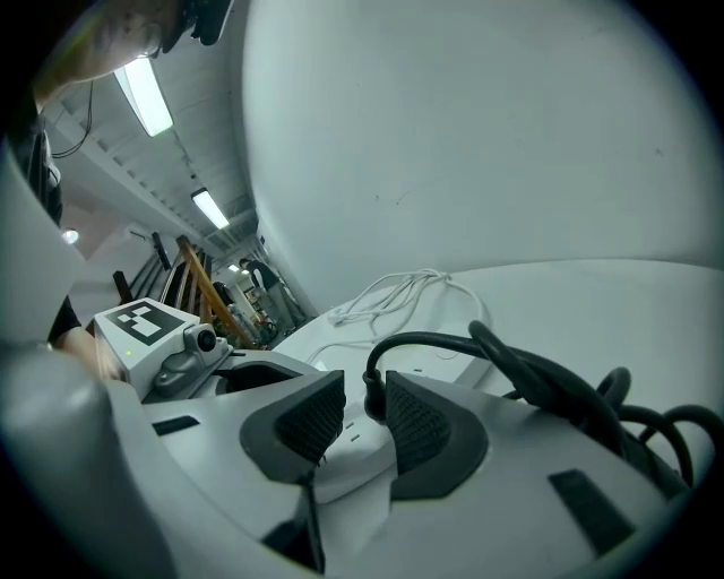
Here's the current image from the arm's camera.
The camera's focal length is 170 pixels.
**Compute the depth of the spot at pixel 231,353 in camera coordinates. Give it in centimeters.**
approximately 13.5 centimeters

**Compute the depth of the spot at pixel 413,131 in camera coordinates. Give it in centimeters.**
approximately 23.6 centimeters

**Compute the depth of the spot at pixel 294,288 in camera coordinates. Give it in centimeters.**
approximately 267.5 centimeters

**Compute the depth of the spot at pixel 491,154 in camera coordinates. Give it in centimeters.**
approximately 17.3 centimeters

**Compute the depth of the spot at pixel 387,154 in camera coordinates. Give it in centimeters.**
approximately 30.5 centimeters

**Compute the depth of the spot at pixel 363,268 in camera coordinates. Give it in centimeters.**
approximately 68.5 centimeters

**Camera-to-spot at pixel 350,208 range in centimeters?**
approximately 52.1 centimeters

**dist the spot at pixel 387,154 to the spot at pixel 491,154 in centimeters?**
approximately 20.8 centimeters

